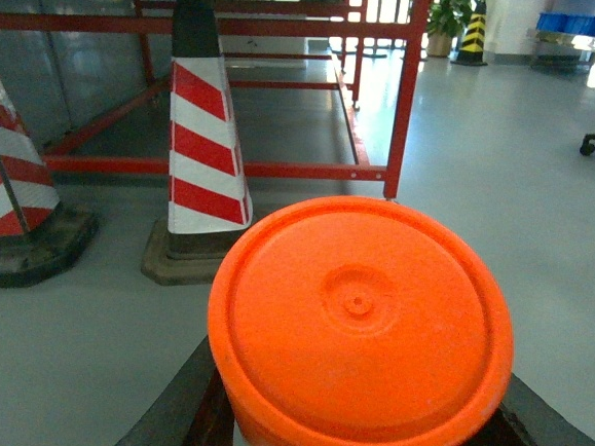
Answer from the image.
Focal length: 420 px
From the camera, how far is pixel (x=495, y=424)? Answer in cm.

6.5 cm.

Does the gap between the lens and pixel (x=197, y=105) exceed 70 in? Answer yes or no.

No.

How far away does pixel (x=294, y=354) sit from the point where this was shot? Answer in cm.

6.2 cm.

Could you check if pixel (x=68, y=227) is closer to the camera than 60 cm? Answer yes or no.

No.

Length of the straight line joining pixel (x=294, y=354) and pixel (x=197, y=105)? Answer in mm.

965 mm.

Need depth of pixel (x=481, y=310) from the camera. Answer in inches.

2.5 in.

